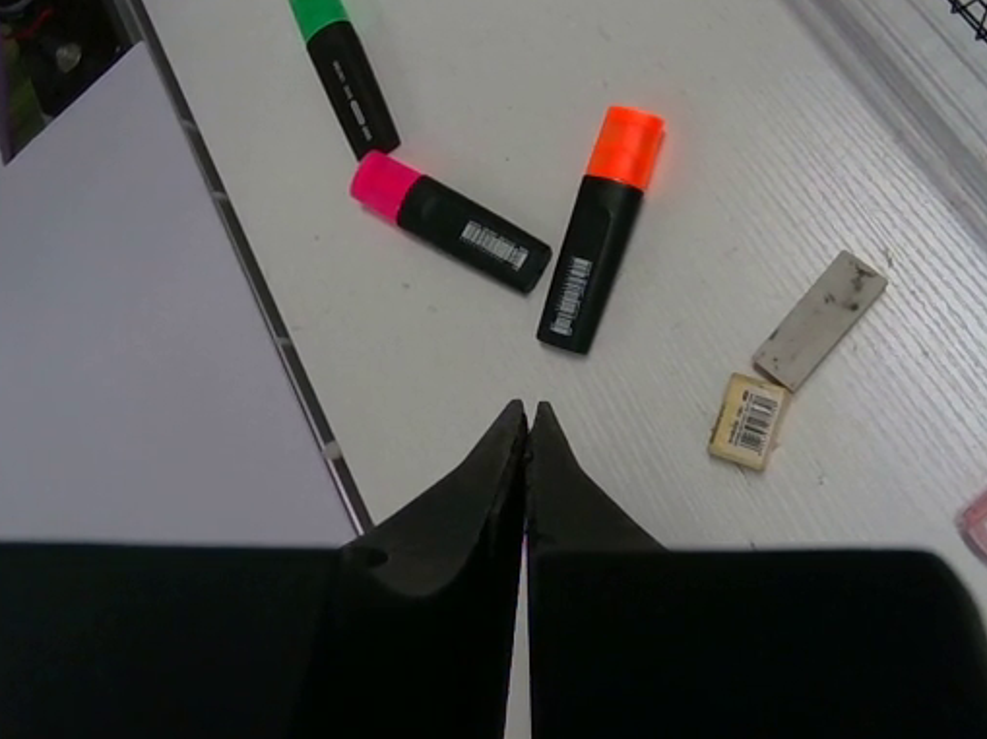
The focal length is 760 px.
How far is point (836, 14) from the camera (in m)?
0.312
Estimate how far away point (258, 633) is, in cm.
3.1
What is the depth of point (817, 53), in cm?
31.2
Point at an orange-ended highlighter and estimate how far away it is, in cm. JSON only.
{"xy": [631, 138], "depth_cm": 31.8}
